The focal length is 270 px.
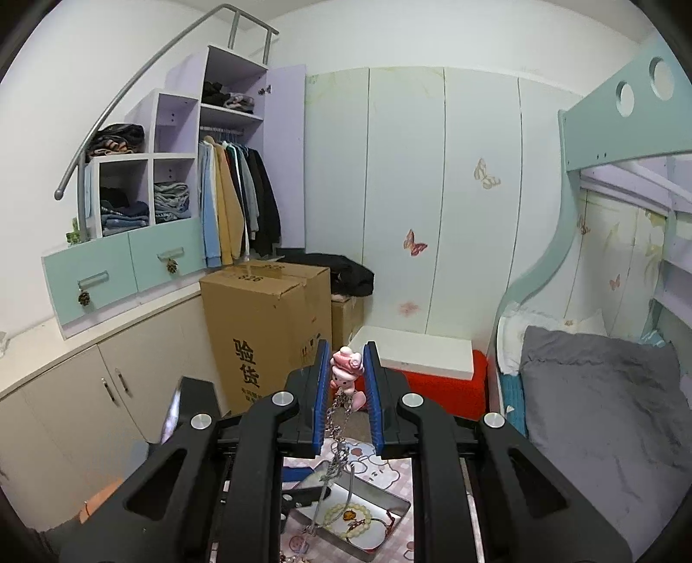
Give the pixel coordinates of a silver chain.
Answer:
[337, 437]

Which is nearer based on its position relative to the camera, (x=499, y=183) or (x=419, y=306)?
(x=499, y=183)

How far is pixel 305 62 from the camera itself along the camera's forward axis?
1.188 metres

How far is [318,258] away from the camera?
1315 millimetres

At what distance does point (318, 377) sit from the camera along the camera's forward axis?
0.091 meters

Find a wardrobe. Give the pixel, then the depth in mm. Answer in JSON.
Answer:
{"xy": [172, 207], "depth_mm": 946}

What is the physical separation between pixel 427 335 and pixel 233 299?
1.002m

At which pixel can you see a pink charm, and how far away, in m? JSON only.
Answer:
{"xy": [344, 366], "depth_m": 0.128}

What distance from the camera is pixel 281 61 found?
1227 millimetres

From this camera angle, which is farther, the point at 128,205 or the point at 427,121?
the point at 427,121

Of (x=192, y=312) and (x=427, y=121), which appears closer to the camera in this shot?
(x=192, y=312)

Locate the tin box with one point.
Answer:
[379,541]

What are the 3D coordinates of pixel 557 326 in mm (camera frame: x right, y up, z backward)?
(1066, -220, -1023)

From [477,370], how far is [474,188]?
868 mm

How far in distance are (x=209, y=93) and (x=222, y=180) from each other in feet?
1.686

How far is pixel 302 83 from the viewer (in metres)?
1.182

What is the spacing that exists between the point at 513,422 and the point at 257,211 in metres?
1.437

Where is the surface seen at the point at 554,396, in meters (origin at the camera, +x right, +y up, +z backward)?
(0.740, -0.404, -0.665)

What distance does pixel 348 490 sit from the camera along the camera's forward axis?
30.9 cm

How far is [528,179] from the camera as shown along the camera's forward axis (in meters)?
0.975

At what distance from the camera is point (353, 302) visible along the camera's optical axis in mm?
1307
